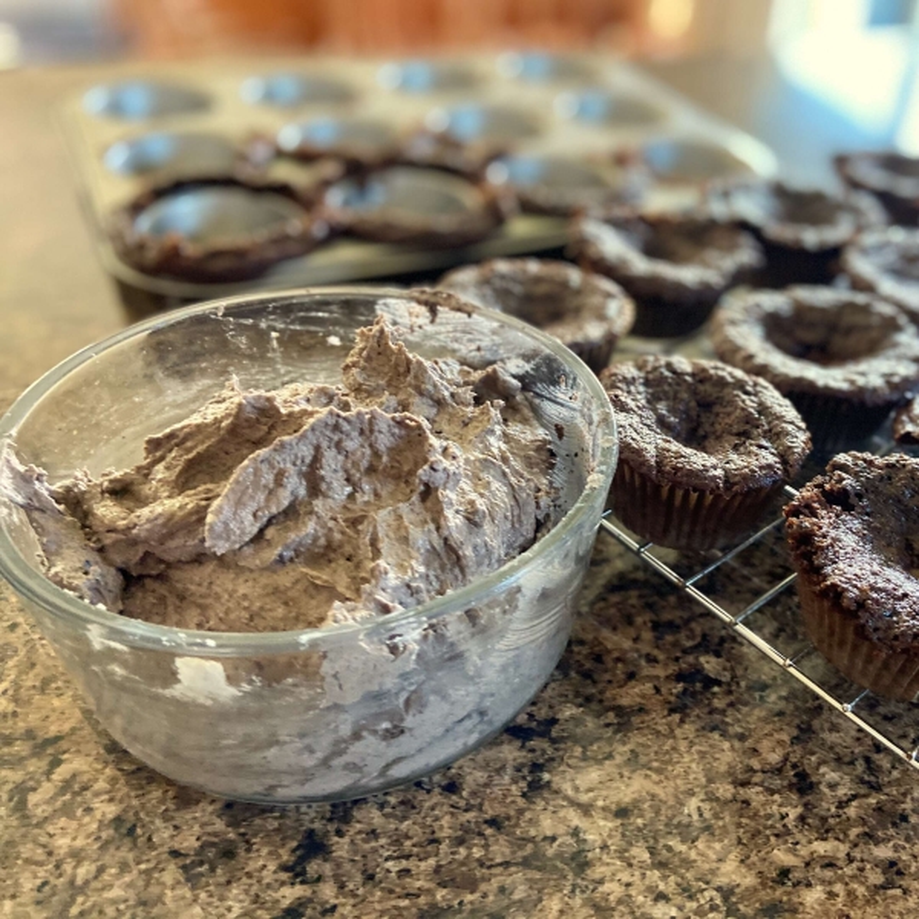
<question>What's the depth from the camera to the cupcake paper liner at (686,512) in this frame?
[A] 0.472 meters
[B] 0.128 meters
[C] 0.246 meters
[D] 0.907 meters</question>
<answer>A</answer>
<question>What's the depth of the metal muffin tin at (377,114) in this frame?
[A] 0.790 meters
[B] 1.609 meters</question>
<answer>A</answer>
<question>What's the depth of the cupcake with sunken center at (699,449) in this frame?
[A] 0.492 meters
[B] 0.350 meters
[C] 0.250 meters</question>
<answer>A</answer>
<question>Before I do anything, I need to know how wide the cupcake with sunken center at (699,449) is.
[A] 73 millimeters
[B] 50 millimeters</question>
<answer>A</answer>
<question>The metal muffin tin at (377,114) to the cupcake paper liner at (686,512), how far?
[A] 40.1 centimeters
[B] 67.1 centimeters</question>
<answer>A</answer>
